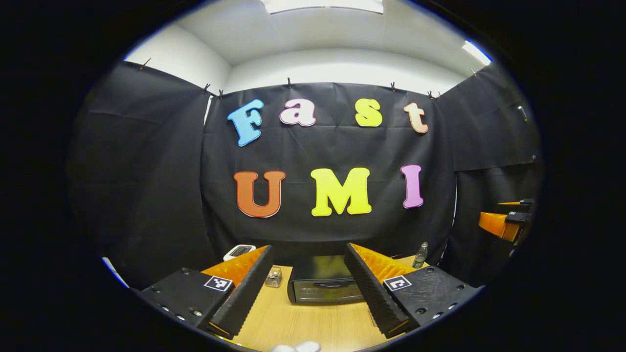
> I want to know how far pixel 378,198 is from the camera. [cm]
Pixel 378,198 appears at a camera distance of 85.7 centimetres.
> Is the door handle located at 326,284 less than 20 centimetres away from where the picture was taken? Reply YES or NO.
NO
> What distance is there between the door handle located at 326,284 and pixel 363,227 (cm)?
A straight line from the door handle located at 326,284 to pixel 363,227 would be 51.3 centimetres long.
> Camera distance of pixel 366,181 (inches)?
Pixel 366,181 lies at roughly 34.4 inches from the camera.
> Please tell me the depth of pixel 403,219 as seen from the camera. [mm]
The z-distance from the camera to pixel 403,219 is 830 millimetres.
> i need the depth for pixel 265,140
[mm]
The z-distance from the camera to pixel 265,140 is 901 millimetres.
